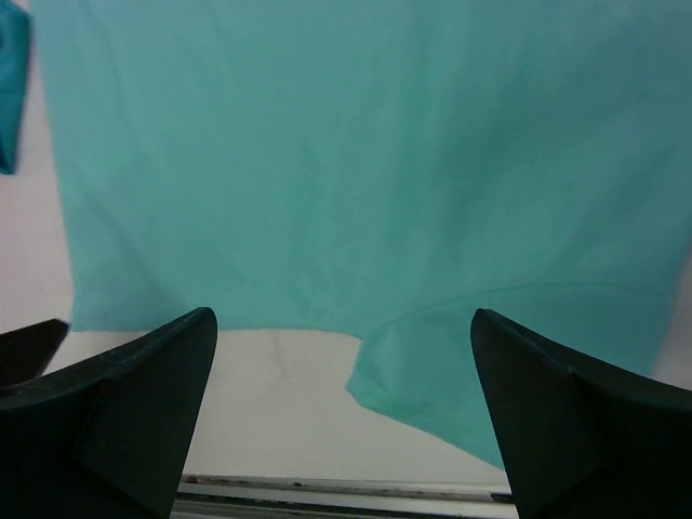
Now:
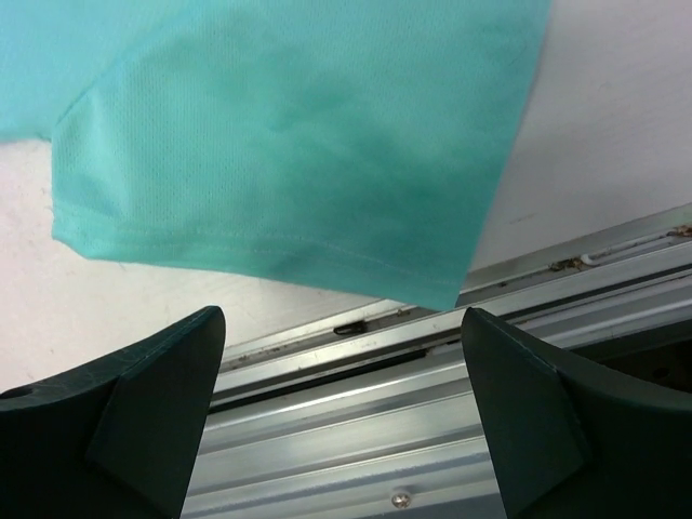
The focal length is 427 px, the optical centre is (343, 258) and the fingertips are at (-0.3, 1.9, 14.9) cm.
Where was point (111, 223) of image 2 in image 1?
[380, 392]
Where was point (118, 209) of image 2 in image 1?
[386, 386]
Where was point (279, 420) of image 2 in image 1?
out of view
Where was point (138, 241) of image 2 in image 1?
[391, 405]
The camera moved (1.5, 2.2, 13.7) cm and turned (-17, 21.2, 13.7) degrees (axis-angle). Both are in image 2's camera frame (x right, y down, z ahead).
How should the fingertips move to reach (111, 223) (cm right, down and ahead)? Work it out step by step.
In image 1: (380, 392)
Lens distortion: small
Corrected for the turn = (380, 392) rotated by (17, -21.2, -13.7) degrees = (237, 269)
Parallax in x = 237 - 111 = 126 px
Pixels from centre = 237 - 343 = -106 px
Depth = (focal length * move right - pixels from centre * move ahead) / parallax = (427 * 1.5 - (-106) * 13.7) / 126 = (640.5 - (-1452.2)) / 126 = 2092.7 / 126 = 16.6 cm
Right of the camera = (x - centre x) * depth / focal length = (111 - 343) * 16.6 / 427 = -9.0 cm
Down from the camera = (y - centre y) * depth / focal length = (223 - 258) * 16.6 / 427 = -1.4 cm
From the fingertips = (right, down, depth) - fingertips = (-9.0, -1.4, 16.6) - (-0.3, 1.9, 14.9) = (-8.7, -3.3, 1.7) cm
Is that point where the fingertips would close? no
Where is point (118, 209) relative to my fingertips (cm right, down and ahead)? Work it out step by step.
In image 1: (386, 386)
Lens distortion: small
Corrected for the turn = (386, 386) rotated by (17, -21.2, -13.7) degrees = (241, 262)
Parallax in x = 241 - 118 = 123 px
Pixels from centre = 241 - 343 = -102 px
Depth = (focal length * move right - pixels from centre * move ahead) / parallax = (427 * 1.5 - (-102) * 13.7) / 123 = (640.5 - (-1397.4)) / 123 = 2037.9 / 123 = 16.6 cm
Right of the camera = (x - centre x) * depth / focal length = (118 - 343) * 16.6 / 427 = -8.7 cm
Down from the camera = (y - centre y) * depth / focal length = (209 - 258) * 16.6 / 427 = -1.9 cm
From the fingertips = (right, down, depth) - fingertips = (-8.7, -1.9, 16.6) - (-0.3, 1.9, 14.9) = (-8.4, -3.8, 1.7) cm
Is that point where the fingertips would close? no
